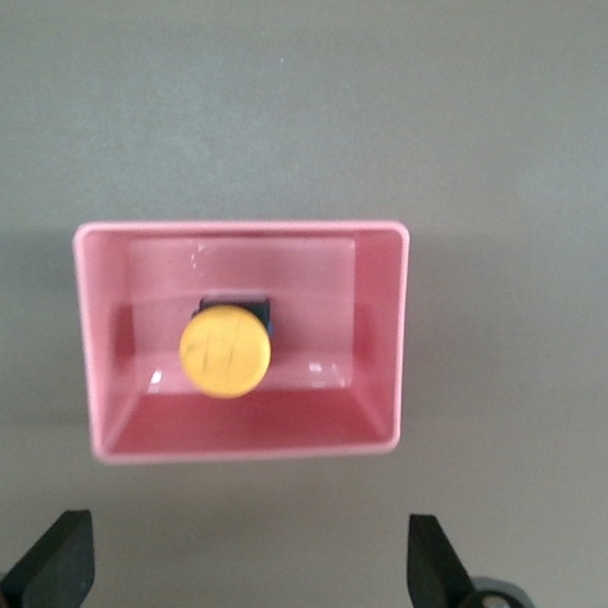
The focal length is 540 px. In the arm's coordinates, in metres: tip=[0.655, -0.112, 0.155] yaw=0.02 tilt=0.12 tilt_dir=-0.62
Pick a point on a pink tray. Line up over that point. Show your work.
Pink tray: at (389, 344)
Spot straight below the gripper: (243, 384)
Gap right in the picture ≈ 0.071 m
Gap up in the picture ≈ 0.033 m
Picture right, in the arm's axes = (cos(yaw), sin(yaw)) = (cos(0.02), sin(0.02)) = (1.000, 0.020)
Picture up, in the arm's axes = (-sin(yaw), cos(yaw)) = (-0.020, 1.000)
Move = gap right · picture right + gap up · picture up = 0.071 · (1.000, 0.020) + 0.033 · (-0.020, 1.000) = (0.070, 0.034) m
New position = tip + move = (0.655, -0.112) + (0.070, 0.034) = (0.725, -0.078) m
Distance to move = √(0.070² + 0.034²) = 0.078 m
Lined up to begin with (within 0.02 m)? 0.078 ≥ 0.02, so no
